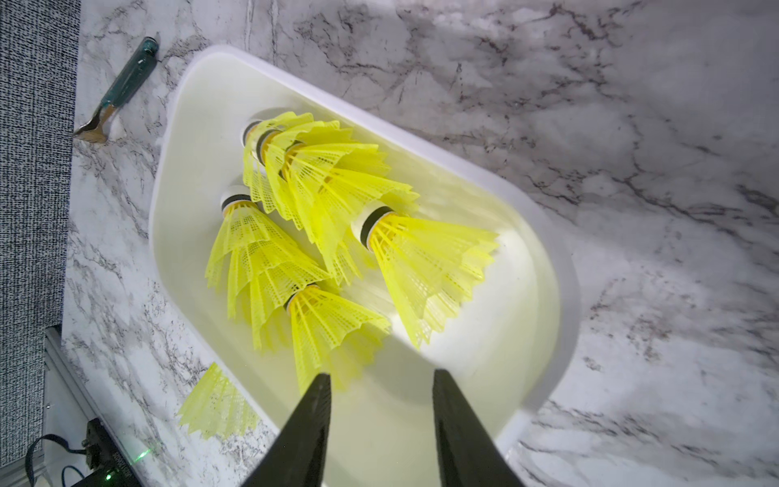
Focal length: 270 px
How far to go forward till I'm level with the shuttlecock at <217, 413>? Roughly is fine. 3in.
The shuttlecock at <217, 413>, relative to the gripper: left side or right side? Looks like left.
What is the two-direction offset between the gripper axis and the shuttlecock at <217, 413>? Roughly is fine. It's 5in left and 5in down.
